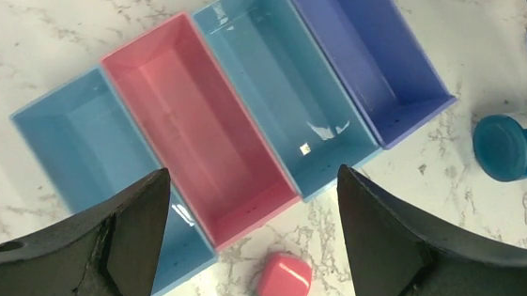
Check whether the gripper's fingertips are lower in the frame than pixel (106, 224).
no

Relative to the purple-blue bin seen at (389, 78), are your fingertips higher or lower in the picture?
lower

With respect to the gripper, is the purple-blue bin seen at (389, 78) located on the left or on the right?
right

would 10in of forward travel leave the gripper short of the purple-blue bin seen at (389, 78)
no

